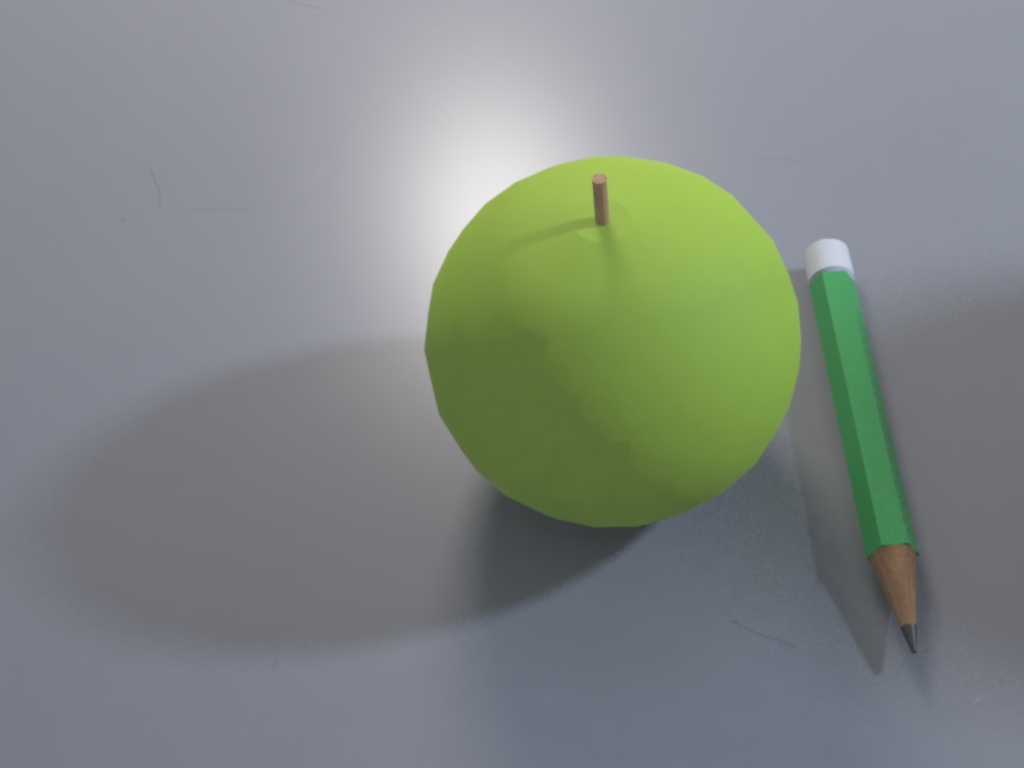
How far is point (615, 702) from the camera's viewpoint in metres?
0.290

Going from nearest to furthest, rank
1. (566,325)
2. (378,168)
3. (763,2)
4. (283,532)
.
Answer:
1. (566,325)
2. (283,532)
3. (378,168)
4. (763,2)

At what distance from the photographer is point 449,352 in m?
0.283

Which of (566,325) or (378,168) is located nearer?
(566,325)

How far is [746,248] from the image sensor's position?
0.918 feet

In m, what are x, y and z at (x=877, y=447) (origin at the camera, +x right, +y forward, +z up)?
(0.071, 0.308, -0.012)

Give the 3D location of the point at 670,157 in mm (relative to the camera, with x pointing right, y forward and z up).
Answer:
(37, 377, 53)

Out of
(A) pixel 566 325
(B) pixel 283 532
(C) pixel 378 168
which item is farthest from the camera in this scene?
(C) pixel 378 168

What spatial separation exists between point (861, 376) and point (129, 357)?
0.521 ft

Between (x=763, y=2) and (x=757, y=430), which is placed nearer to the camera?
(x=757, y=430)

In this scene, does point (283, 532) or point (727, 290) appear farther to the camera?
point (283, 532)

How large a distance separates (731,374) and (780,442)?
54 millimetres

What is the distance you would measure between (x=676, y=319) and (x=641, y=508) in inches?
1.45

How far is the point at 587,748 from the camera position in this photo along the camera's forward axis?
0.285 m

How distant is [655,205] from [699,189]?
12 mm

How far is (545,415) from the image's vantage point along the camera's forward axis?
0.890ft

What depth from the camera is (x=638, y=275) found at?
269 mm

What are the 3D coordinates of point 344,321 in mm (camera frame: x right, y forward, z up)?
(-37, 354, 14)

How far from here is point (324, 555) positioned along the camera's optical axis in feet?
1.036

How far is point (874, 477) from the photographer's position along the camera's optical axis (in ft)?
0.996

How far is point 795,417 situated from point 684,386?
6.4 cm

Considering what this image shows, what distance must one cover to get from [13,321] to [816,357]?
7.10 inches

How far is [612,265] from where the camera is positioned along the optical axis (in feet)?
0.887
